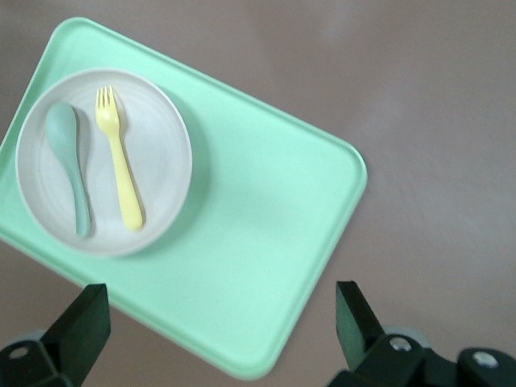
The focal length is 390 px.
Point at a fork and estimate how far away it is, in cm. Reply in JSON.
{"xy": [107, 116], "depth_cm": 40.6}
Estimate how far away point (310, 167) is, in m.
0.40
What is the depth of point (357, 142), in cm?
39.5
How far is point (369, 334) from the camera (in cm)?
11.4
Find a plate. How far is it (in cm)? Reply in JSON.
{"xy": [153, 127], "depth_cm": 41.9}
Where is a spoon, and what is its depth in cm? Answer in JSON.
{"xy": [60, 117], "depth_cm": 39.6}
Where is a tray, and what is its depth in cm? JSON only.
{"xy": [222, 286], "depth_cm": 40.6}
